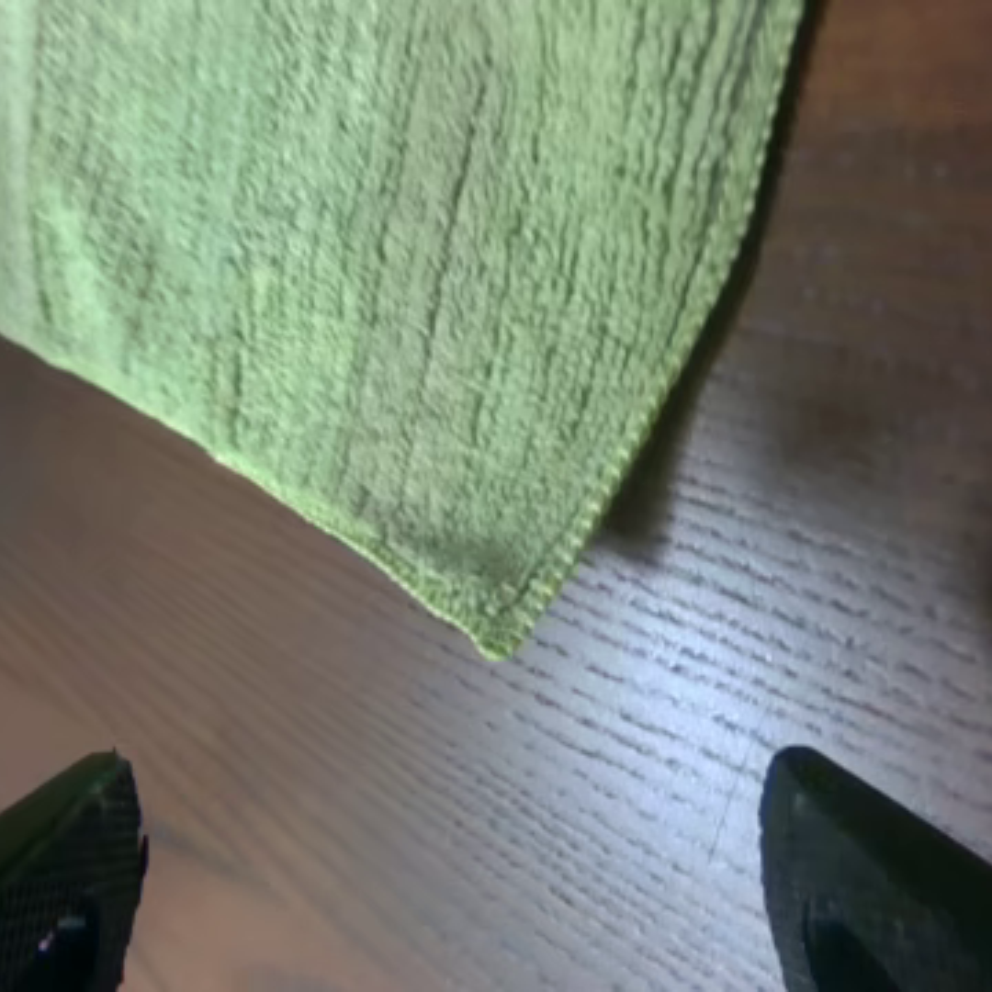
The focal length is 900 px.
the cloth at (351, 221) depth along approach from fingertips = 9.2 centimeters
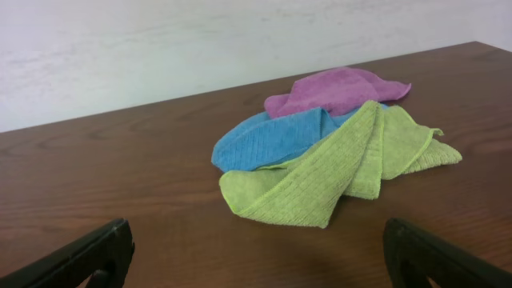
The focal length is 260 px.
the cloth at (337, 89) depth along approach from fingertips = 36.0 centimeters
